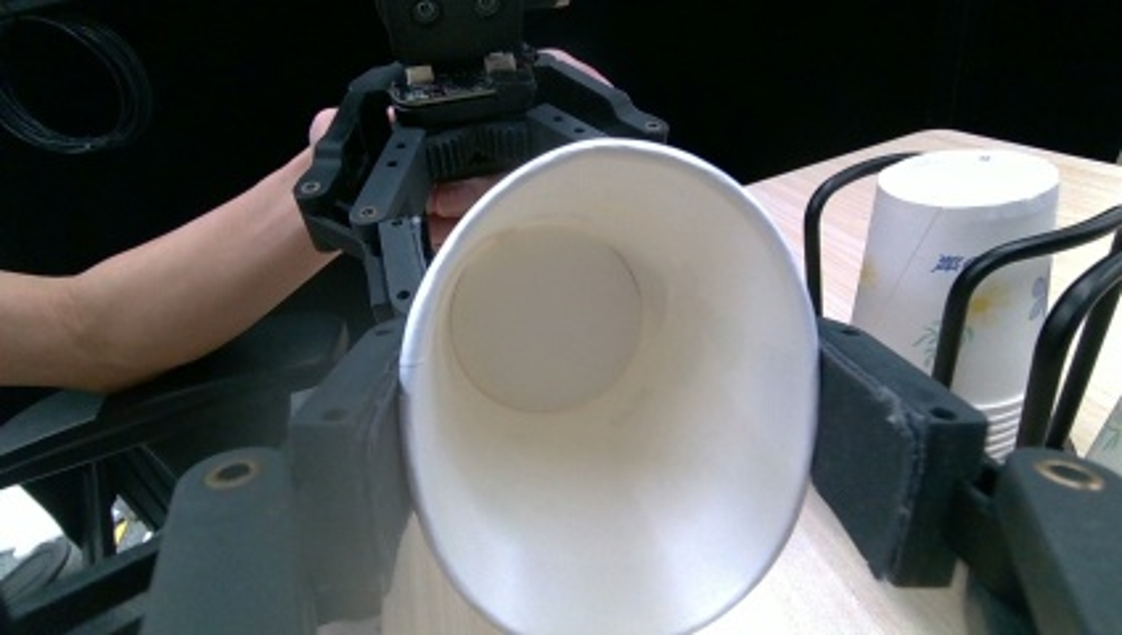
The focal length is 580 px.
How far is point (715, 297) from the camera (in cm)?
11.2
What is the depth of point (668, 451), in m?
0.126
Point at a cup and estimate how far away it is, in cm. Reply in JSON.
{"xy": [596, 398], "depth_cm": 16.2}
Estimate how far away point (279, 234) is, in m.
0.333
